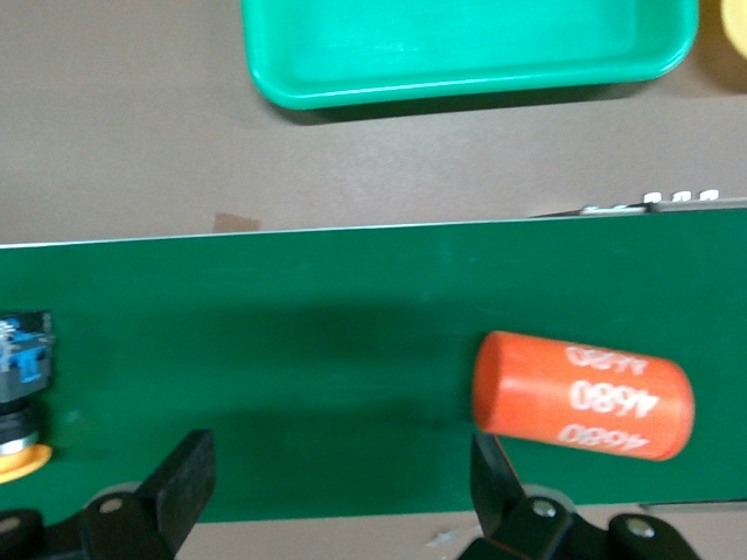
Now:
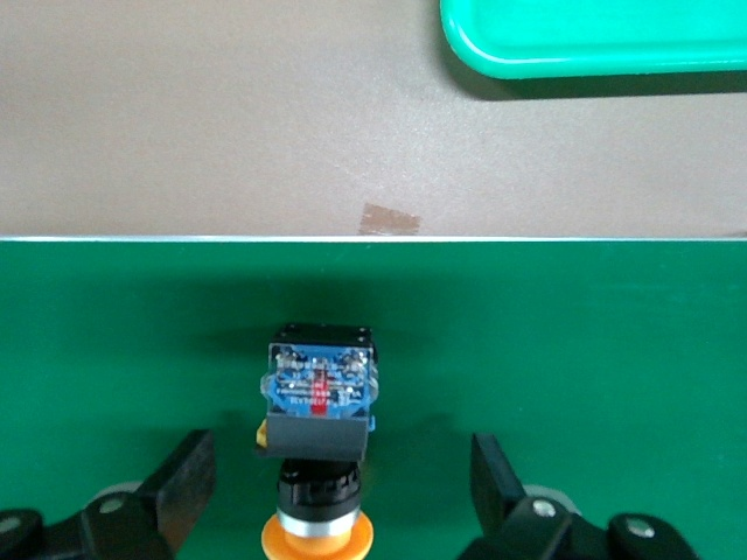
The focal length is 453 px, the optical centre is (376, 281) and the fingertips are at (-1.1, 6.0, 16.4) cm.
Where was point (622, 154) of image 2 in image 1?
[425, 161]
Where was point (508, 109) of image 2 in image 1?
[322, 131]
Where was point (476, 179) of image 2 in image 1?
[301, 187]
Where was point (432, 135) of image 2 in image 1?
[262, 156]
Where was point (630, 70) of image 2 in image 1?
[412, 96]
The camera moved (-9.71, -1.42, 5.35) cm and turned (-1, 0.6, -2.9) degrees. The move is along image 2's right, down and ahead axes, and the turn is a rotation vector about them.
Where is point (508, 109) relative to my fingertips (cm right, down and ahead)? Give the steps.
In image 1: (322, 131)
Lens distortion: small
With the camera's turn undone = (322, 131) rotated by (1, -0.6, 2.9) degrees = (325, 119)
Disparity in x = 325 - 508 = -183 px
Pixels from centre = 325 - 376 = -51 px
Depth = (focal length * move right - pixels from centre * move ahead) / disparity = (453 * (-9.71) - (-51) * 5.35) / (-183) = (-4398.63 - (-272.85)) / (-183) = -4125.78 / (-183) = 22.5 cm
Right of the camera = (x - centre x) * depth / focal length = (508 - 376) * 22.5 / 453 = 6.6 cm
Down from the camera = (y - centre y) * depth / focal length = (109 - 281) * 22.5 / 453 = -8.5 cm
Offset = (right, down, depth) - fingertips = (6.6, -8.5, 22.5) - (-1.1, 6.0, 16.4) = (7.7, -14.5, 6.1) cm
Is that point where the fingertips would close? no
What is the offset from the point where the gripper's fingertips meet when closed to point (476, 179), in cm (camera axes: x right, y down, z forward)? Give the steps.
In image 1: (301, 187)
Lens distortion: small
With the camera's turn undone = (301, 187) rotated by (1, -0.6, 2.9) degrees = (301, 175)
Disparity in x = 301 - 476 = -175 px
Pixels from centre = 301 - 376 = -75 px
Depth = (focal length * move right - pixels from centre * move ahead) / disparity = (453 * (-9.71) - (-75) * 5.35) / (-175) = (-4398.63 - (-401.25)) / (-175) = -3997.38 / (-175) = 22.8 cm
Right of the camera = (x - centre x) * depth / focal length = (476 - 376) * 22.8 / 453 = 5.0 cm
Down from the camera = (y - centre y) * depth / focal length = (179 - 281) * 22.8 / 453 = -5.1 cm
Offset = (right, down, depth) - fingertips = (5.0, -5.1, 22.8) - (-1.1, 6.0, 16.4) = (6.1, -11.1, 6.4) cm
Is that point where the fingertips would close? no
